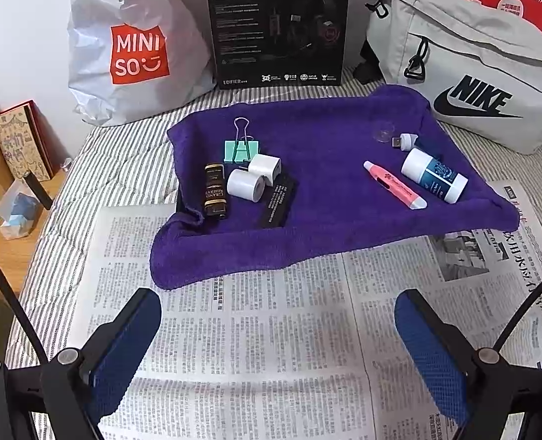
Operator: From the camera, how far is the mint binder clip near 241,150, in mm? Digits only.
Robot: 358
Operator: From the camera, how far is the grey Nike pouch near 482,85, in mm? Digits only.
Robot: 331
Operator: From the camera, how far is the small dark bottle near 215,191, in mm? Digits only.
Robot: 325
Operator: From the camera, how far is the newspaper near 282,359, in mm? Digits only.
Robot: 226
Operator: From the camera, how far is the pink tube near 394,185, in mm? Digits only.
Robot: 316
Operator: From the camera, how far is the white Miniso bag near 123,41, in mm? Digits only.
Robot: 328
